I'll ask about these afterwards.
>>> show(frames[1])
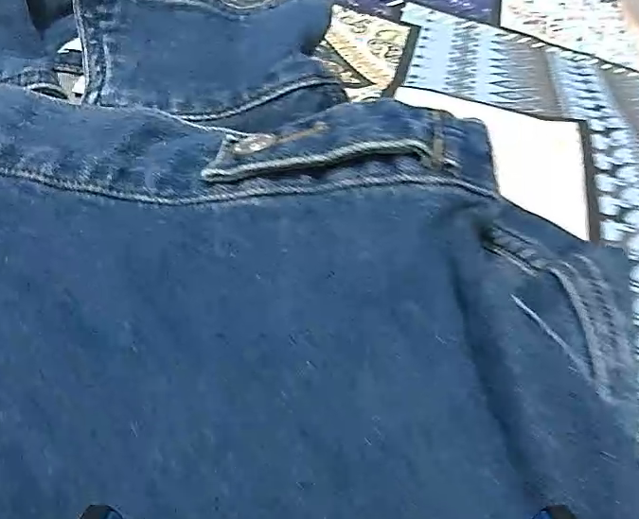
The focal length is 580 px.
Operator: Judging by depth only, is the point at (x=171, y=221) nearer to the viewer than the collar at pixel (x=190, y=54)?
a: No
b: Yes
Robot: b: Yes
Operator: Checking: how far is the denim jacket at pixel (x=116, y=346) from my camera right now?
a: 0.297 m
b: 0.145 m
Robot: b: 0.145 m
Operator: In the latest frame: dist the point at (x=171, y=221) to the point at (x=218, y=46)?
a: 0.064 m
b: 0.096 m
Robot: b: 0.096 m
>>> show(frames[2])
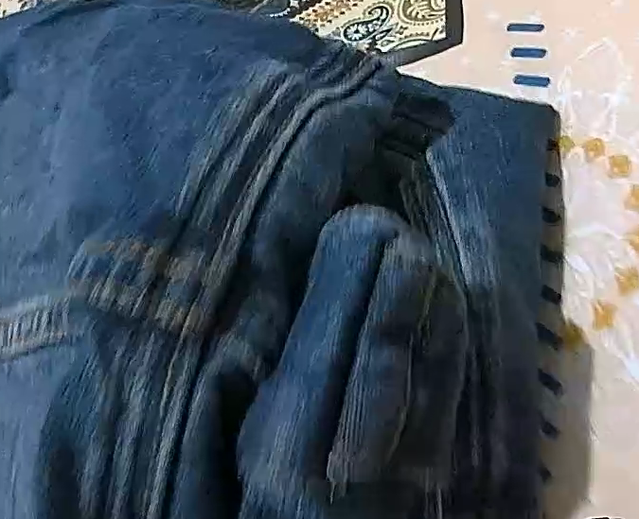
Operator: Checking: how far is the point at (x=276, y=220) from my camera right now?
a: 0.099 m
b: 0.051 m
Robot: a: 0.099 m
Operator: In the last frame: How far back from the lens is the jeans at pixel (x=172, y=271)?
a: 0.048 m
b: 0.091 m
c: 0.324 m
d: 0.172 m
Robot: b: 0.091 m
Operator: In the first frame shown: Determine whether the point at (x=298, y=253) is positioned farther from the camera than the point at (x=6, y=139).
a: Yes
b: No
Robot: b: No
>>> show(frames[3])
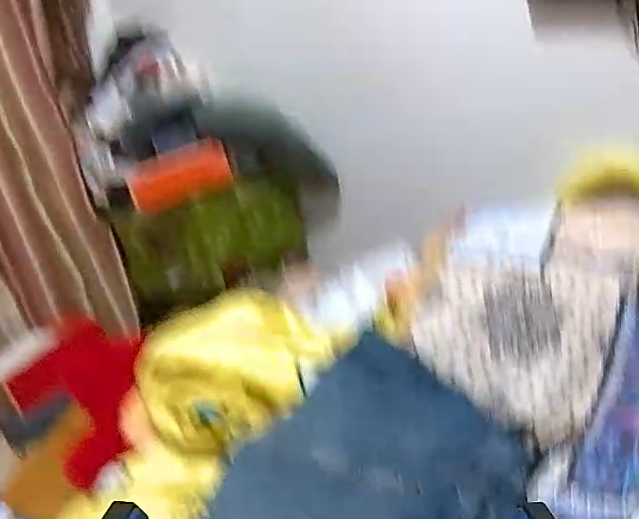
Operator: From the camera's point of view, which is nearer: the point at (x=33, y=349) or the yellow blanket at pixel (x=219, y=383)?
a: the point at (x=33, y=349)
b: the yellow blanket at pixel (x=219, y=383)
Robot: b: the yellow blanket at pixel (x=219, y=383)
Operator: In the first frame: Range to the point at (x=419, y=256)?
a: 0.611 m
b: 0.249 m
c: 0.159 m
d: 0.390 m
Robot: c: 0.159 m
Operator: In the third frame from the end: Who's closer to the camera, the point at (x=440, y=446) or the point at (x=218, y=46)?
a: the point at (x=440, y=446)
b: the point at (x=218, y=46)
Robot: a: the point at (x=440, y=446)
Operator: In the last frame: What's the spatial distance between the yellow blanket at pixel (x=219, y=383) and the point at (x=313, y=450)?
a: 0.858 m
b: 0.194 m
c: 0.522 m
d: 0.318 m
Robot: b: 0.194 m
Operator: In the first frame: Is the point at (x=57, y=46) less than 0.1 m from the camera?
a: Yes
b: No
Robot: b: No
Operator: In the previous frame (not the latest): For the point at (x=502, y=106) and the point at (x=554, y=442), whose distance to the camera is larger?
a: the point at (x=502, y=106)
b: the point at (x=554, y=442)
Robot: a: the point at (x=502, y=106)
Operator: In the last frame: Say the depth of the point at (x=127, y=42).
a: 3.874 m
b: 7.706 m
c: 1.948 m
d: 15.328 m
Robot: c: 1.948 m
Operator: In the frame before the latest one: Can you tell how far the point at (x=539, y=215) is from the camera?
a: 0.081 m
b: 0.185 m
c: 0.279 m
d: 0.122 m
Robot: d: 0.122 m
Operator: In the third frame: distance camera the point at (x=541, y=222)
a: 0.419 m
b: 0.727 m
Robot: b: 0.727 m
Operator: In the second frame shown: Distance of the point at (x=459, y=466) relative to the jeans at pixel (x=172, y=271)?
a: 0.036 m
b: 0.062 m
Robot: b: 0.062 m
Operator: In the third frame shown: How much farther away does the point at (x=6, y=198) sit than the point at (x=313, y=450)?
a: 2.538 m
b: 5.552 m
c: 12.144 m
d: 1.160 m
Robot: d: 1.160 m
